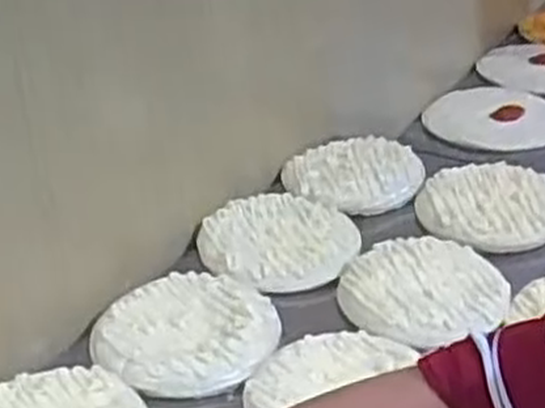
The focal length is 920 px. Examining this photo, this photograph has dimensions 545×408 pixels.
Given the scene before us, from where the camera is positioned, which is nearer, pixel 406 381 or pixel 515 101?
pixel 406 381

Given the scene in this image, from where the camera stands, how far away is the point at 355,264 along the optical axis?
0.817 metres

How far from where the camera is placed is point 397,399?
0.391 meters

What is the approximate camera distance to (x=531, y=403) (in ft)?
1.248

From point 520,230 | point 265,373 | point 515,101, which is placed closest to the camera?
point 265,373

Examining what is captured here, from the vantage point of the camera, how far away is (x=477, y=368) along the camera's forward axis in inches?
15.01

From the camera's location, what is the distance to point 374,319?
758 millimetres

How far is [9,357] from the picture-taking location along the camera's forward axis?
740 mm

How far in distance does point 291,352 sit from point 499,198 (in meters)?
0.312

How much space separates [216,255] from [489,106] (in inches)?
23.74

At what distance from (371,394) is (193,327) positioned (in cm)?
36.6

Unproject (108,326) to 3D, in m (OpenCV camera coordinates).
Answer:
(-0.132, 0.099, 0.760)

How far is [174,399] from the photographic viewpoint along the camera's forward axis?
711mm

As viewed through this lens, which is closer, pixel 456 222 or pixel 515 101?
pixel 456 222

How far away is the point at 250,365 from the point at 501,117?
69.2cm

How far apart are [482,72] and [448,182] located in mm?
548

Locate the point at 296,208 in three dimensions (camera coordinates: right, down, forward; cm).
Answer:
(2.5, 0.4, 91.2)

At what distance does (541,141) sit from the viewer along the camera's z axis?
4.024ft

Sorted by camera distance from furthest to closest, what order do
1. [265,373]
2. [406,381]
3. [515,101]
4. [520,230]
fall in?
[515,101]
[520,230]
[265,373]
[406,381]

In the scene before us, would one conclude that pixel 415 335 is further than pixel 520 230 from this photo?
No

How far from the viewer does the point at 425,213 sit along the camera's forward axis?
90.7 centimetres

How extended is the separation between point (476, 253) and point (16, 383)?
40.6 cm

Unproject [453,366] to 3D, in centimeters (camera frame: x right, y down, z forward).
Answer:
(7.8, 7.0, 39.3)
